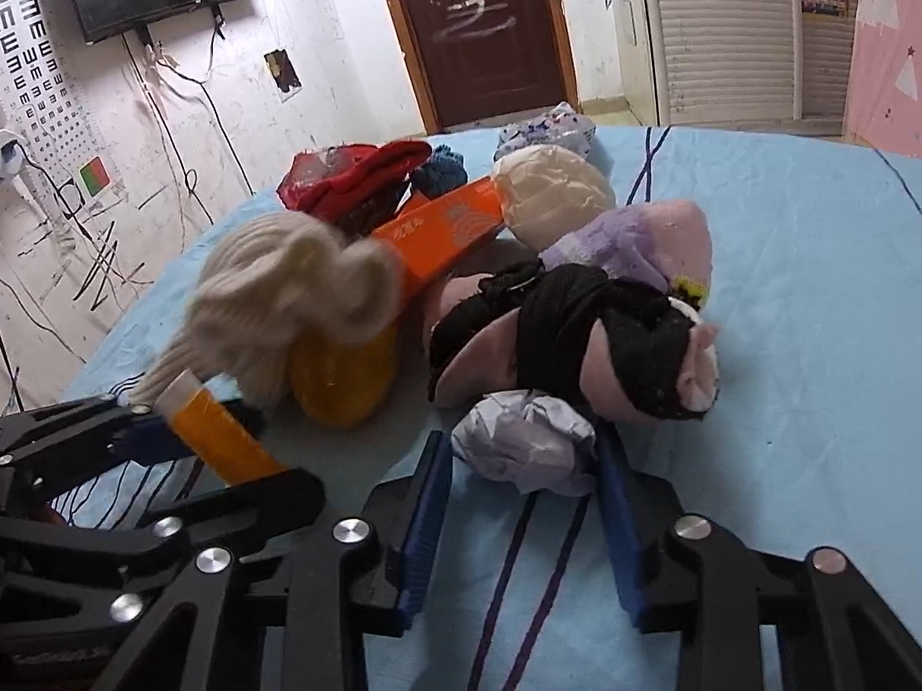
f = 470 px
- If every pixel's x is replaced by image width minus x, does the crumpled paper ball then sit to the right or left of the yellow tube?
= left
- A robot computes the horizontal offset from the yellow tube to the crumpled paper ball in image pixels, with x increasing rightward. Is that offset negative or positive?
= positive
